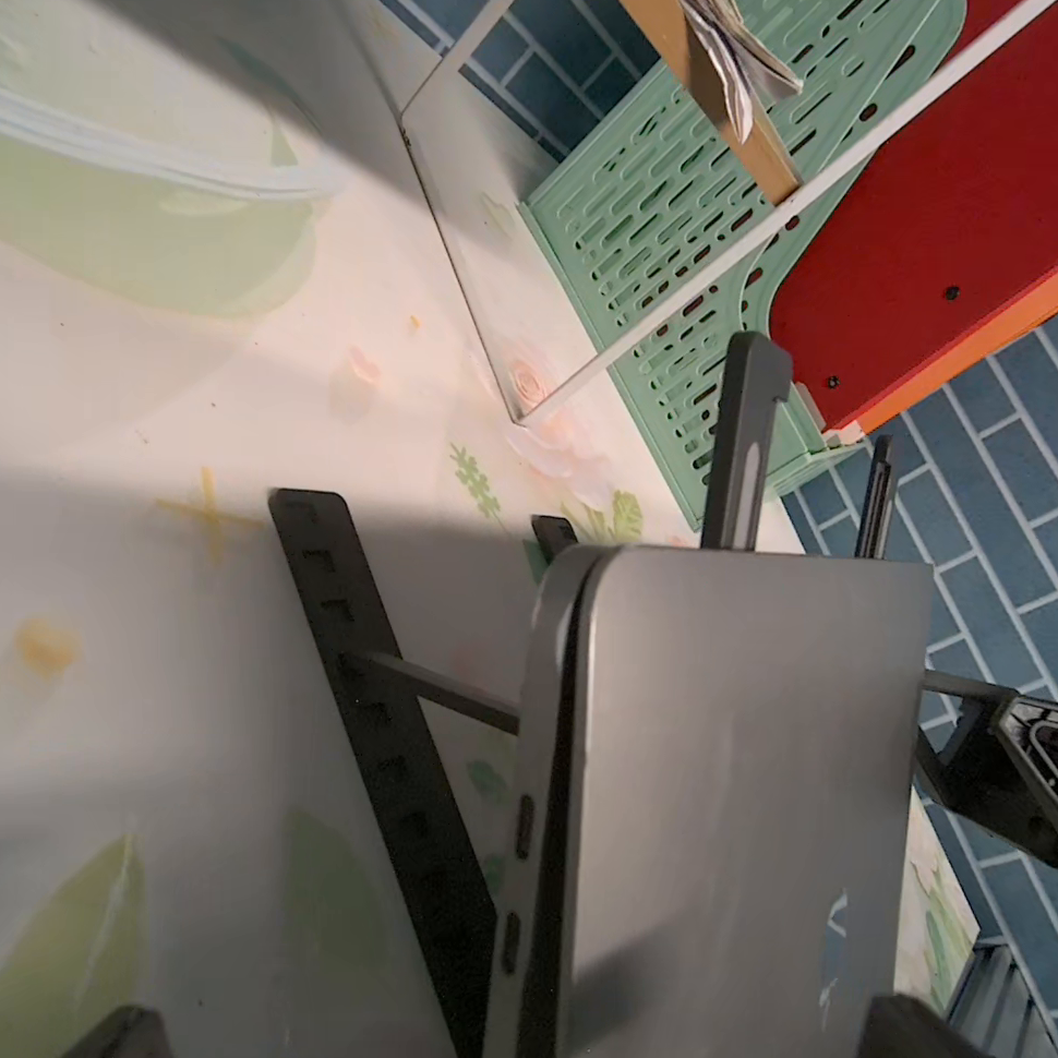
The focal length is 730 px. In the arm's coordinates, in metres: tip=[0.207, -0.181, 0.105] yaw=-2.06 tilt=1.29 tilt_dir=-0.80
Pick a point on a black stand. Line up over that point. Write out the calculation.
Black stand: at (386, 759)
Where the gripper would land: (514, 1013)
Offset right in the picture: about 0.040 m (measured in the arm's xy plane; from this camera angle, the point appears left of the landing spot)
Offset up in the picture: about 0.082 m
Picture right, in the arm's axes = (cos(yaw), sin(yaw)) = (cos(-2.06), sin(-2.06)) = (-0.470, -0.883)
Picture up, in the arm's axes = (-sin(yaw), cos(yaw)) = (0.883, -0.470)
Move = offset right * picture right + offset up * picture up = 0.040 * (-0.470, -0.883) + 0.082 * (0.883, -0.470) = (0.054, -0.074) m
Goal = tip + move = (0.207, -0.181) + (0.054, -0.074) = (0.261, -0.255) m
Distance to move = sqrt(0.054^2 + (-0.074)^2) = 0.092 m
Lined up before moving (within 0.02 m)? 0.092 >= 0.02, so no
